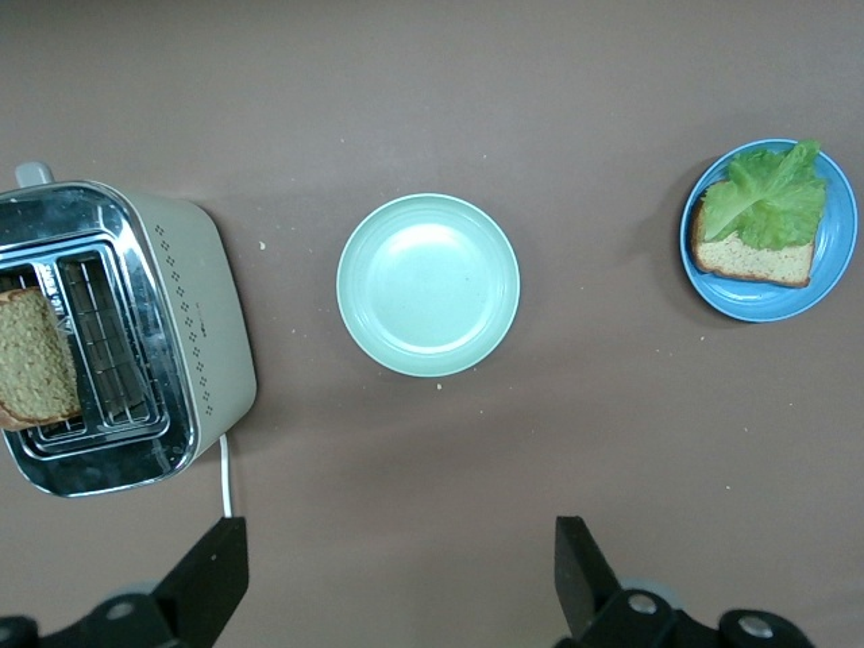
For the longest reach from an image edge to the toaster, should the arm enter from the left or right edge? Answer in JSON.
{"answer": "right"}
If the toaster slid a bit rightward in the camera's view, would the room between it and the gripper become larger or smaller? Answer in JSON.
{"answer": "smaller"}
